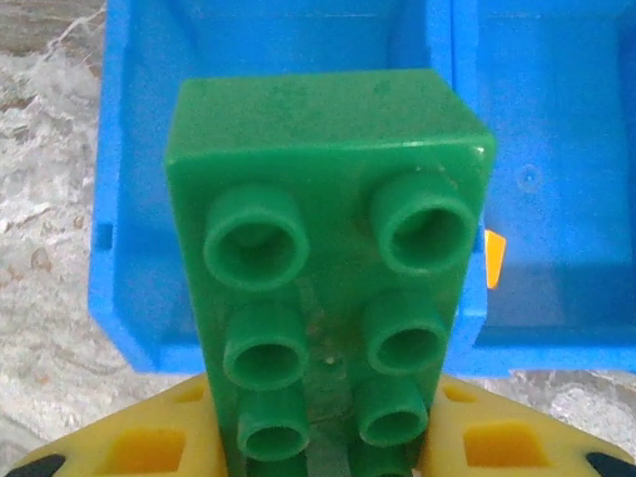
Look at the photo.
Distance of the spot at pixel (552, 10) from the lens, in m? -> About 0.319 meters.
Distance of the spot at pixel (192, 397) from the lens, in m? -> About 0.082 meters.
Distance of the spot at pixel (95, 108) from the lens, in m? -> About 0.322 meters.
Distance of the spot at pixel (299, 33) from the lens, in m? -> About 0.322 meters.
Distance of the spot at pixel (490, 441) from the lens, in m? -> About 0.069 meters.
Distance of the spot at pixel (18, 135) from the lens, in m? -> About 0.321 meters.
